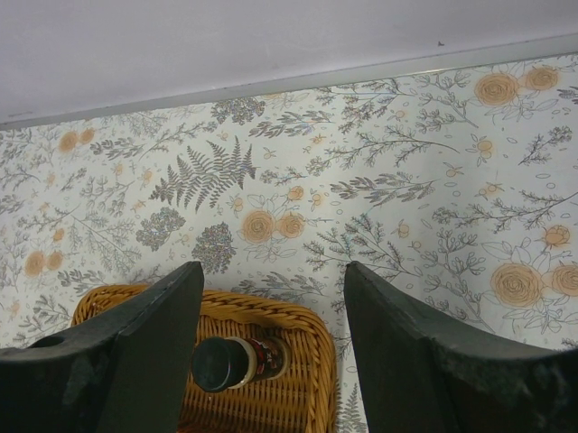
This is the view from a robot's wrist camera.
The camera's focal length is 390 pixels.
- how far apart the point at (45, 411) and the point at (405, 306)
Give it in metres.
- 0.077 metres.
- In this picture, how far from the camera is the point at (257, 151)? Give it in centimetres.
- 48.8 centimetres.
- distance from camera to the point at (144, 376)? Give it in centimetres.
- 8.4 centimetres.
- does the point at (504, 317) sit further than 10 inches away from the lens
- Yes.
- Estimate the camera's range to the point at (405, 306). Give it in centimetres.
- 9.8 centimetres.
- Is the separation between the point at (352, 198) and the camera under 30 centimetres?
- No.
